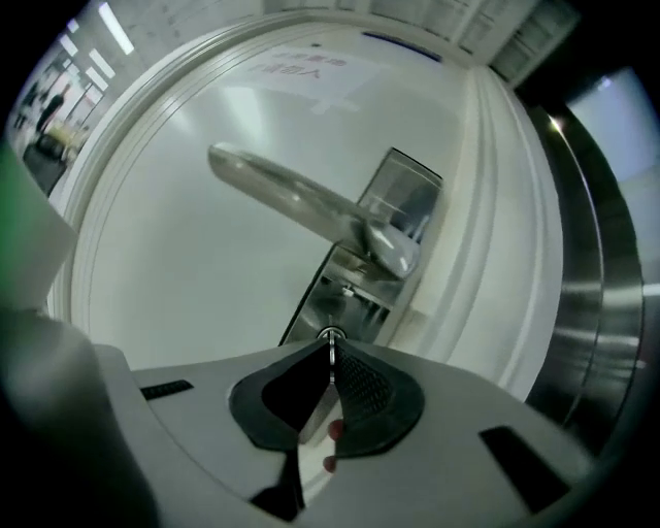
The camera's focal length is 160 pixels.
What's the depth of the spot at pixel (466,299) in this frame, in mm? Digits only.
=> 101
How much distance separates the camera from the spot at pixel (273,242), in mm? Digits only.
=> 135
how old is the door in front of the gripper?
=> i can't tell the door's age from a photo.
What's the extra depth of the spot at pixel (306,155) beyond the spot at pixel (308,320), in mm? Digits only.
=> 25
Pick the nearer of the steel lock plate seen at (364,271) and the lever handle seen at (293,194).
=> lever handle
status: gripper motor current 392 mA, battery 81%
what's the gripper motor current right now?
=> the gripper motor current is 392 mA.
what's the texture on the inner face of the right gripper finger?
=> a grid of small raised bumps
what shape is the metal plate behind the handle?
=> a long rectangle
